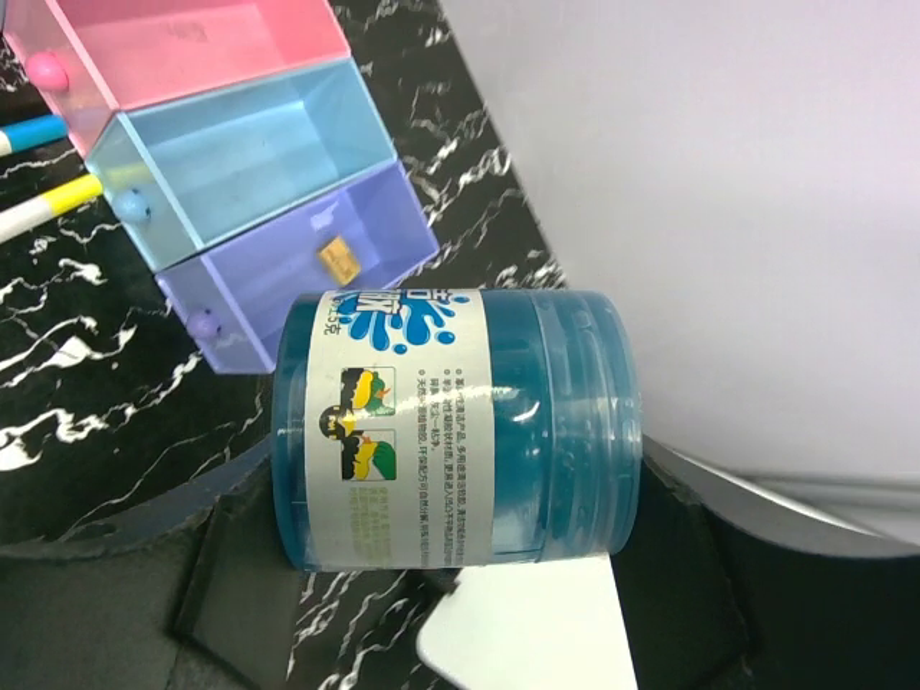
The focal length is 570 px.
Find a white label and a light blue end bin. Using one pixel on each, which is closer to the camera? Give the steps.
White label: at (400, 423), depth ≈ 10.3 cm
Light blue end bin: at (199, 168), depth ≈ 37.3 cm
Compare the depths: 10.3 < 37.3
Answer: white label
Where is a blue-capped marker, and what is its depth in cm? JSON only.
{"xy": [43, 130], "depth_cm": 31.1}
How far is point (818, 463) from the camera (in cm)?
60.4
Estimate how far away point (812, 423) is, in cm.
58.1
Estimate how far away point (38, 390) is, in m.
0.306
